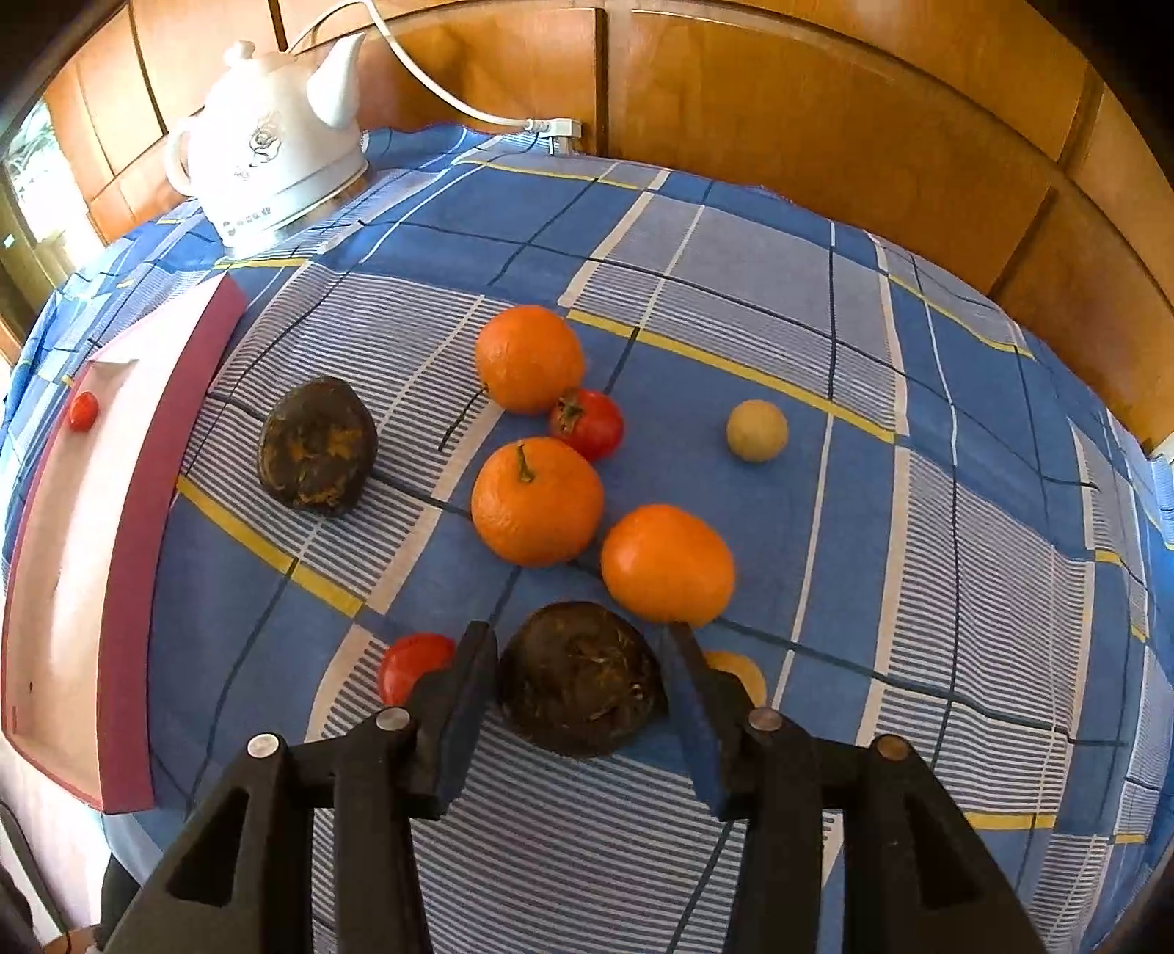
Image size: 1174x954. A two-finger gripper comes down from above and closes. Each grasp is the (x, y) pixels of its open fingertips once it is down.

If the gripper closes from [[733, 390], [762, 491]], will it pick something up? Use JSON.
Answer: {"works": true}

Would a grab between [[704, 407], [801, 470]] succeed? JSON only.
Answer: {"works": true}

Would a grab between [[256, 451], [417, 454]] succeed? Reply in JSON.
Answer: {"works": true}

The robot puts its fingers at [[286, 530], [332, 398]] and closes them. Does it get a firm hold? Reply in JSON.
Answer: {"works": true}

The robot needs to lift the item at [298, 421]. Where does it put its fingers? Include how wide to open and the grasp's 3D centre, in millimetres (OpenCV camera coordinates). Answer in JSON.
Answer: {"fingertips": [[259, 524], [393, 401]], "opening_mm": 71, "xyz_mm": [-95, -19, 150]}

